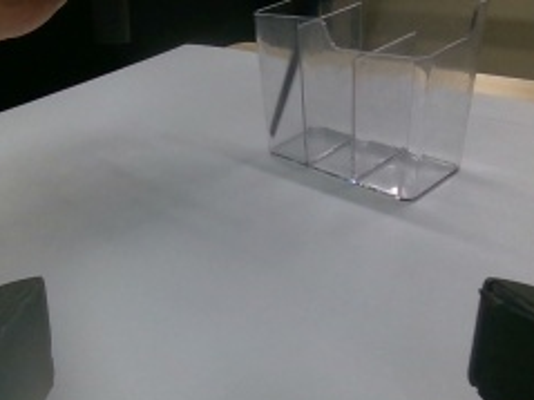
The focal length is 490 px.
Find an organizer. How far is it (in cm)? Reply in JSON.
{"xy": [367, 77], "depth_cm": 26.7}
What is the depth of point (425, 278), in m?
0.238
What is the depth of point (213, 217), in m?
0.312
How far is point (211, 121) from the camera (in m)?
0.444
